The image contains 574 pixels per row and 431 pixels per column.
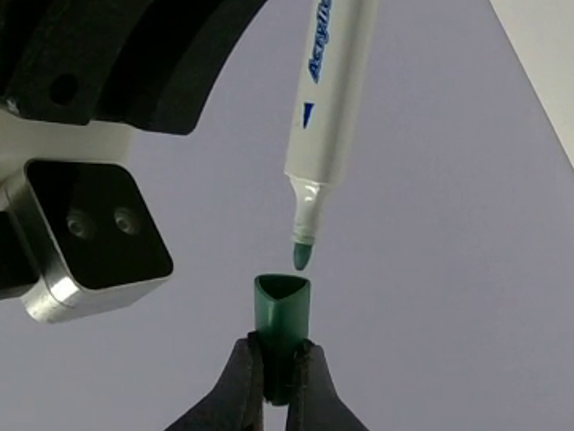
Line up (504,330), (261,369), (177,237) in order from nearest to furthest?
(261,369) → (504,330) → (177,237)

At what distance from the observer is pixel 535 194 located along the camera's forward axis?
683 mm

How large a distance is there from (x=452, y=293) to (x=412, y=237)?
7.7cm

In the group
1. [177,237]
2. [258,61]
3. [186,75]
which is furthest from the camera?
[258,61]

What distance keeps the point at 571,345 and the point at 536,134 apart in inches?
9.52

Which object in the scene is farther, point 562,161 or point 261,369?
point 562,161

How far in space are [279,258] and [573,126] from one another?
343mm

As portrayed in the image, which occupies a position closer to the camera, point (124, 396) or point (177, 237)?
point (124, 396)

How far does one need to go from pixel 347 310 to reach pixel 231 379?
0.578 metres

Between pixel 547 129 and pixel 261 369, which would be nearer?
pixel 261 369

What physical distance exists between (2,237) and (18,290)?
0.047 feet

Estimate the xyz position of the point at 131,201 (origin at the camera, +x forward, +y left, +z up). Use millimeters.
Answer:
(196, 48, 4)

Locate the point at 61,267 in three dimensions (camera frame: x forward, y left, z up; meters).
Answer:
(0.165, 0.059, -0.014)

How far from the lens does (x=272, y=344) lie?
0.135 m

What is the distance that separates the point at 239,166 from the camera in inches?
30.29

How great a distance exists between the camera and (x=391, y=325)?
667mm

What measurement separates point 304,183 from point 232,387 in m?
0.044

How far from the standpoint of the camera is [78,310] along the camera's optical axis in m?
0.176

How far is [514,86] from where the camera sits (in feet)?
2.402

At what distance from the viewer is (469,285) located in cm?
66.4

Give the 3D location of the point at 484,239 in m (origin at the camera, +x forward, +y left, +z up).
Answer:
(0.679, -0.217, -0.027)

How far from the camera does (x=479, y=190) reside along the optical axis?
698 mm

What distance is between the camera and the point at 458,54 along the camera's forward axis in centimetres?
76.0
